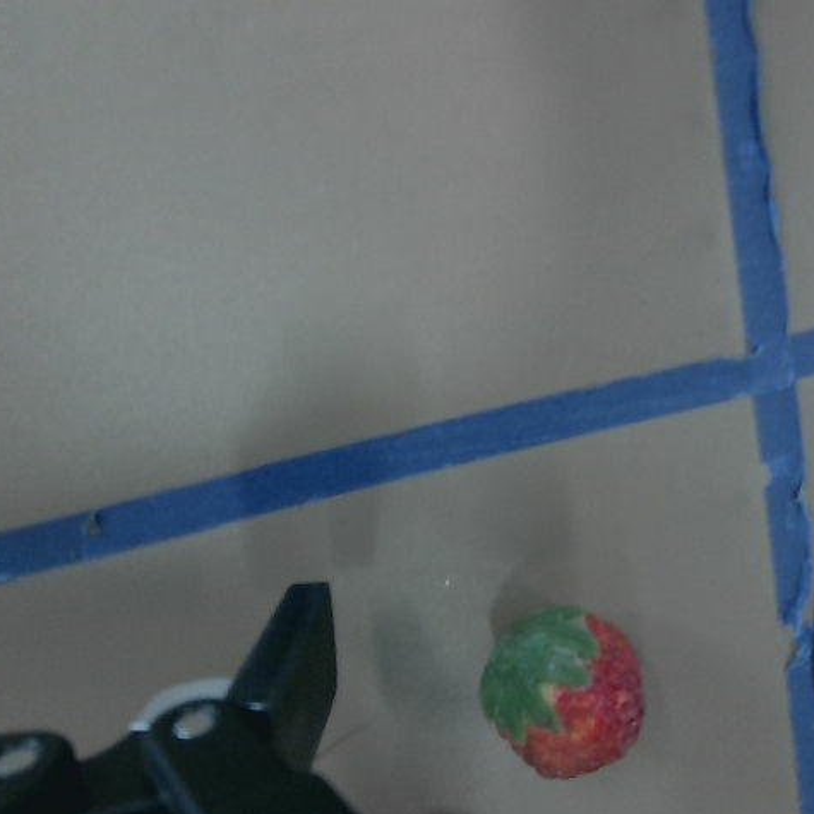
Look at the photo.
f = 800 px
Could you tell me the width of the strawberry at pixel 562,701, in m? Around 0.031 m across.
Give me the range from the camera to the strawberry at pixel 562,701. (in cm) Estimated at 14.5 cm.
